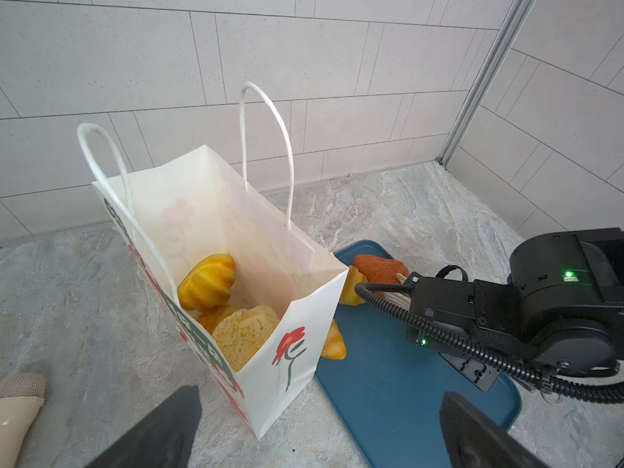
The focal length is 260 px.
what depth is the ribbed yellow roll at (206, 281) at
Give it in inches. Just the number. 14.7
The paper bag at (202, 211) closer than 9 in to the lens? No.
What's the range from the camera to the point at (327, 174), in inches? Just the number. 29.7
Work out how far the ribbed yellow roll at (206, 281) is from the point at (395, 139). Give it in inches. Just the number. 25.4
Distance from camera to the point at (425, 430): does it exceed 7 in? Yes.
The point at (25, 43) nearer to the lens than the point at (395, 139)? Yes.
